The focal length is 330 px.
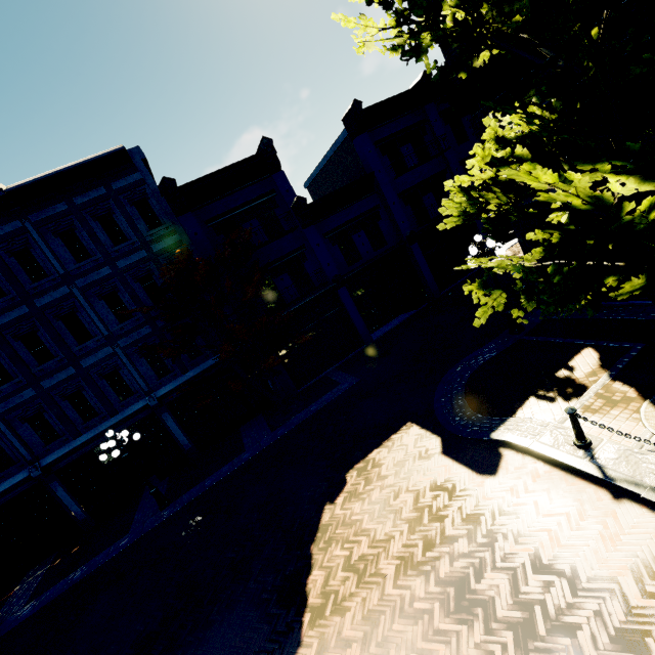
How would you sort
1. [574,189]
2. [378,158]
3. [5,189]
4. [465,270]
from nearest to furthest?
1. [574,189]
2. [5,189]
3. [378,158]
4. [465,270]

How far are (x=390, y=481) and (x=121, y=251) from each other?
1442cm

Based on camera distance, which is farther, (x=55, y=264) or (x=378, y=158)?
(x=378, y=158)

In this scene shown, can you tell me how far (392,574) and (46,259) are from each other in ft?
54.8

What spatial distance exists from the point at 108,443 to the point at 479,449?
12126 mm

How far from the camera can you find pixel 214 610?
7.37 metres

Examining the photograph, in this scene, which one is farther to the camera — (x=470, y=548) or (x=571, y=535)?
(x=470, y=548)

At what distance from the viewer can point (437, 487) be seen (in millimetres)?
7352

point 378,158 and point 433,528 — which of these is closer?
point 433,528

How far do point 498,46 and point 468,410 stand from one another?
7.87 m

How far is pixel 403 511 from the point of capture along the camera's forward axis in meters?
7.23

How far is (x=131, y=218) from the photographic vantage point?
47.5 feet

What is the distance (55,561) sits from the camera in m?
13.3

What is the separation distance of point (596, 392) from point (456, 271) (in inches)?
550

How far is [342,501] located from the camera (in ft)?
27.7

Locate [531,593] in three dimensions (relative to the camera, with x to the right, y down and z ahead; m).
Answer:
(3.00, 3.91, 4.82)

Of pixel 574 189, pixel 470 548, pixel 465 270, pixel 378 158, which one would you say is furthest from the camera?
pixel 465 270

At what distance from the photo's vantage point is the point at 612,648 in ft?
13.0

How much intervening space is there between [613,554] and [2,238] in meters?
20.1

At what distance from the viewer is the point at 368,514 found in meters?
7.64

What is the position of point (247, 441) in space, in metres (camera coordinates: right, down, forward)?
(-3.56, 5.05, 14.50)

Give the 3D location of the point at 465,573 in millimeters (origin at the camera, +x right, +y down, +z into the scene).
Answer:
(2308, 4128, 5492)

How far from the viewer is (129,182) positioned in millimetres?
14453
